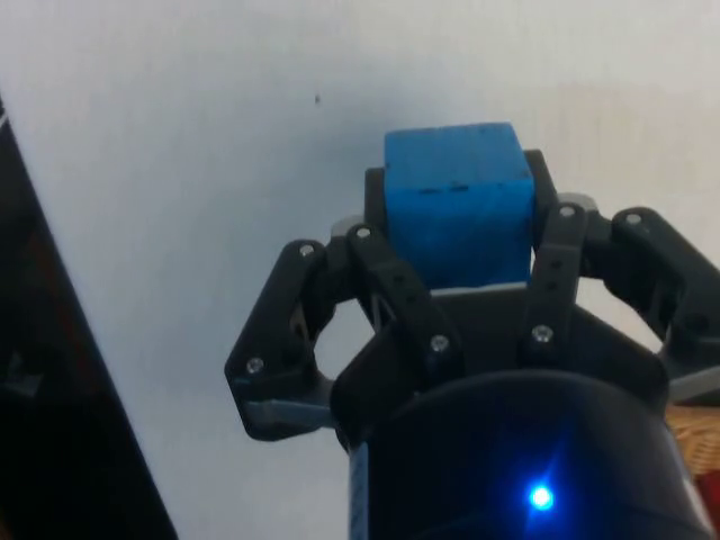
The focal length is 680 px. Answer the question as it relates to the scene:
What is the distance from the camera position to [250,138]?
0.360 meters

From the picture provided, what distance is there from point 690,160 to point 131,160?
29.2 cm

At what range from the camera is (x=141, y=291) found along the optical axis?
0.426 meters

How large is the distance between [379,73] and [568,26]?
0.089 metres

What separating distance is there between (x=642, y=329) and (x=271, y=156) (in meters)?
0.241

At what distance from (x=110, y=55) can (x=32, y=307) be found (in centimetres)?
128.4

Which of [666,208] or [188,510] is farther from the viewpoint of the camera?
[188,510]

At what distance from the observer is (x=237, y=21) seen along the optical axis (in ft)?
1.066

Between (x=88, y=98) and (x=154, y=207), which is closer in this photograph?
(x=88, y=98)

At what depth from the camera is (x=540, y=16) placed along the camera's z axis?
1.027 ft

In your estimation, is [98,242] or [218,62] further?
[98,242]

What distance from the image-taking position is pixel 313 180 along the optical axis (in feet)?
1.219

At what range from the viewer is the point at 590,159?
352 mm

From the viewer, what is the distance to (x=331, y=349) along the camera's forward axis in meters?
0.441

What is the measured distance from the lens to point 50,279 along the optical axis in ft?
4.685

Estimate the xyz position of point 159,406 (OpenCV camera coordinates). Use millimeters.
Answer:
(-143, 88, 485)

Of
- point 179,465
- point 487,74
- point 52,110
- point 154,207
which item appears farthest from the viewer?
point 179,465

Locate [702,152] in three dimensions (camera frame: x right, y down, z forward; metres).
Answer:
(0.170, -0.065, 0.345)

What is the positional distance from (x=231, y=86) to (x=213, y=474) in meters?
0.307

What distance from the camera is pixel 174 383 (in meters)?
0.471

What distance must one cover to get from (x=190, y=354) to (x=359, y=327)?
0.381ft

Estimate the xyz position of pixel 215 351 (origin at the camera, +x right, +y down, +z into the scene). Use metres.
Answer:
(-0.097, 0.045, 0.450)

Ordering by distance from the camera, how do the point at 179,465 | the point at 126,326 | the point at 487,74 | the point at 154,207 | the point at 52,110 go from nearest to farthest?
the point at 487,74 → the point at 52,110 → the point at 154,207 → the point at 126,326 → the point at 179,465
